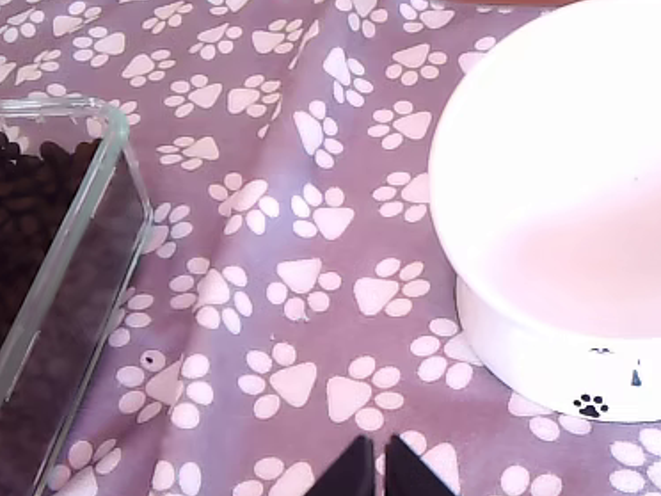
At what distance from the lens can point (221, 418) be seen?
308 millimetres

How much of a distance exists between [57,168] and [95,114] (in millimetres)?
32

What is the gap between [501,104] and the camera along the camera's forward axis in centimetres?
29.5

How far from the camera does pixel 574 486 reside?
270 millimetres

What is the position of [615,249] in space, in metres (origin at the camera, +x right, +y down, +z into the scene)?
(0.102, 0.001, 0.284)

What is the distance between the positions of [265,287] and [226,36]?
0.20m

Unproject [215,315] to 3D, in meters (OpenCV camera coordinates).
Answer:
(-0.046, 0.027, 0.325)

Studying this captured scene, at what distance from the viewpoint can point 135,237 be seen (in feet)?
1.22

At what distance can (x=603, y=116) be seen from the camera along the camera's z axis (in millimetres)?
300

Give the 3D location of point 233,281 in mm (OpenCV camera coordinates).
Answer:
(-41, 14, 338)

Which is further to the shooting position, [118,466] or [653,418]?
[118,466]

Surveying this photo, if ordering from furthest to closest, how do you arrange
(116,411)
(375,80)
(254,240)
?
(375,80)
(254,240)
(116,411)

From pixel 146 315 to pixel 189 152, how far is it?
0.10m

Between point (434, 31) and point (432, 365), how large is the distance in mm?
216

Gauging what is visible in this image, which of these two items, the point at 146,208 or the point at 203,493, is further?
the point at 146,208

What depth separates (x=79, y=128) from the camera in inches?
14.54

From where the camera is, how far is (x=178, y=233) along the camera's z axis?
38.7 cm

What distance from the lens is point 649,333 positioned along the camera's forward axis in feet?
0.79

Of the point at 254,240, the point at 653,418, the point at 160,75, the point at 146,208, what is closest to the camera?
the point at 653,418

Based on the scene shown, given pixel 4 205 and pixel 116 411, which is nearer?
pixel 116 411

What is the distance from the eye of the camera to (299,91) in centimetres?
40.7

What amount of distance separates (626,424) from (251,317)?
154mm

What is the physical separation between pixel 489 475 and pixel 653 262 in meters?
0.09
